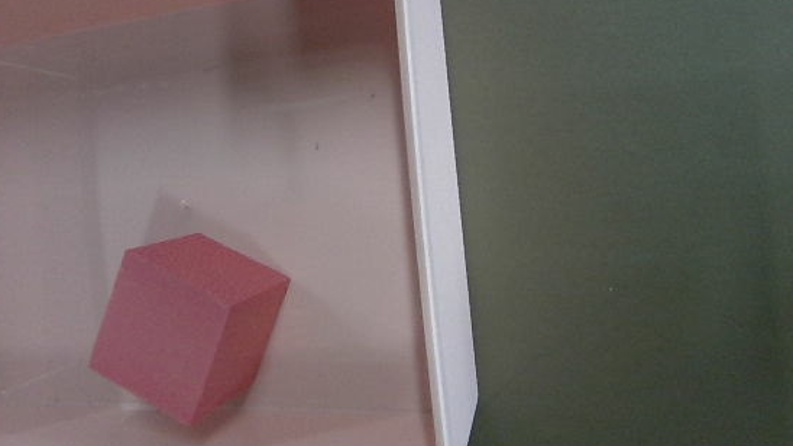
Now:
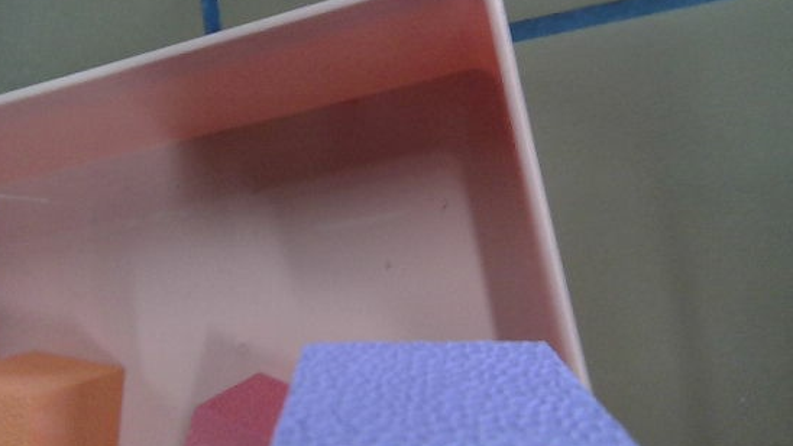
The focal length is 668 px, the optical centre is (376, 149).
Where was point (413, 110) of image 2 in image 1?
[354, 4]
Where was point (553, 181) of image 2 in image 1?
[474, 80]
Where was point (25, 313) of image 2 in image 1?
[4, 165]
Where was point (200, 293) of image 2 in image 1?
[154, 158]
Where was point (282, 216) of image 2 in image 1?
[230, 94]
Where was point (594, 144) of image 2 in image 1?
[515, 47]
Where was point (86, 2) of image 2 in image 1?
out of view
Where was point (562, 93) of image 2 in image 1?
out of view
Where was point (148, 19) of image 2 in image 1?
out of view
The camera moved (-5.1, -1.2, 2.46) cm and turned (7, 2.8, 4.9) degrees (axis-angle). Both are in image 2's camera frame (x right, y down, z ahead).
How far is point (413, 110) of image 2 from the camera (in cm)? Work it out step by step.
Same point in image 1: (354, 4)
Lens distortion: small
Corrected for the turn = (354, 4) rotated by (-7, -2.8, -4.9) degrees = (313, 91)
Shift in x = 313 − 413 = -100 px
Pixels from centre = 313 − 376 = -63 px
Depth = (focal length × move right − pixels from centre × move ahead) / shift = (668 × (-5.1) − (-63) × 2.46) / (-100) = (-3406.8 − (-154.98)) / (-100) = -3251.82 / (-100) = 32.5 cm
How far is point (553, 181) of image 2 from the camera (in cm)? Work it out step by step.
Same point in image 1: (474, 80)
Lens distortion: small
Corrected for the turn = (474, 80) rotated by (-7, -2.8, -4.9) degrees = (438, 155)
Shift in x = 438 − 553 = -115 px
Pixels from centre = 438 − 376 = 62 px
Depth = (focal length × move right − pixels from centre × move ahead) / shift = (668 × (-5.1) − 62 × 2.46) / (-115) = (-3406.8 − 152.52) / (-115) = -3559.32 / (-115) = 31.0 cm
